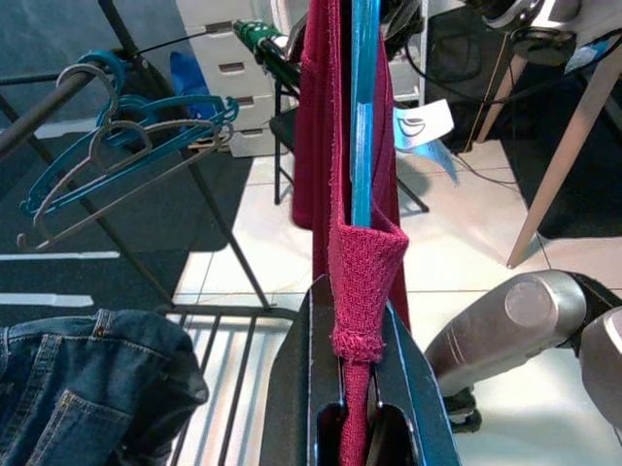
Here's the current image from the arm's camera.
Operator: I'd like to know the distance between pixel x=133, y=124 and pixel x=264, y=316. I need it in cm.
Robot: About 68.7 cm
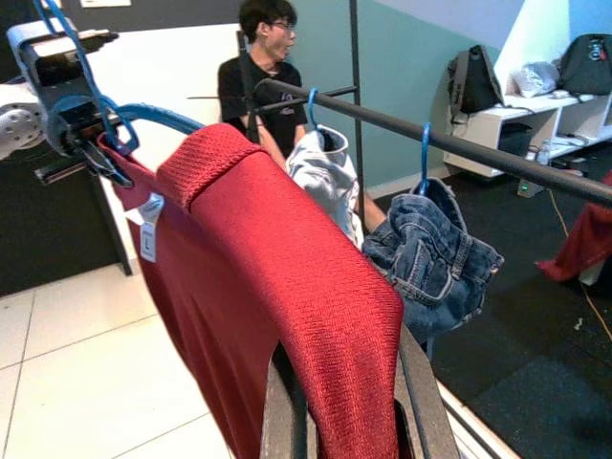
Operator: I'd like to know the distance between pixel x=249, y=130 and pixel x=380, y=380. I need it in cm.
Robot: About 84.9 cm
